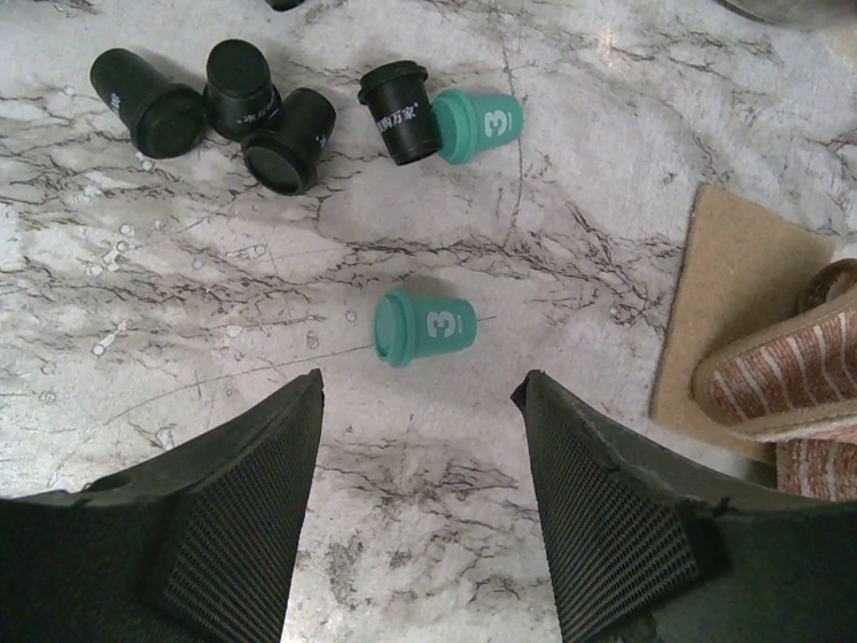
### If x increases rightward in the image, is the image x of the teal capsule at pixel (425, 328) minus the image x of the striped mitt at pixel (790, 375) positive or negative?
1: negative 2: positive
1

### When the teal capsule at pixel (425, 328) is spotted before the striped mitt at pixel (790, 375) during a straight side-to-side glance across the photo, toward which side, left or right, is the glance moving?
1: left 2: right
2

